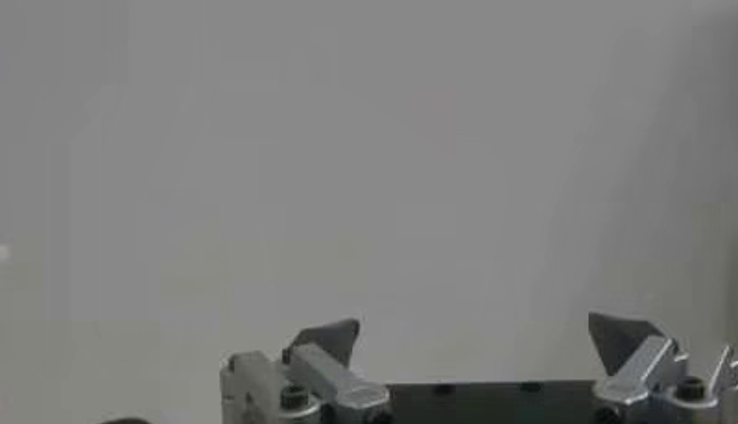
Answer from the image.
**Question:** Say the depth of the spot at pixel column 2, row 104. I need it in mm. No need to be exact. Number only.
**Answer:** 573

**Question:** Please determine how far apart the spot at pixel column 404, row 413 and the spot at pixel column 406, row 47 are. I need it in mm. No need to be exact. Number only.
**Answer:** 473

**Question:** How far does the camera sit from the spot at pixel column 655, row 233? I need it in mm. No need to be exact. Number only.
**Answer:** 576

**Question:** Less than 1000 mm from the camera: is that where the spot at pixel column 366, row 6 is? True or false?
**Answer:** True

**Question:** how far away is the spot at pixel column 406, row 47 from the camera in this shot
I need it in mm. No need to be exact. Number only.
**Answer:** 579

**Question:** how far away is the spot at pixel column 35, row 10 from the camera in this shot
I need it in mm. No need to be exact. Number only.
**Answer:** 575

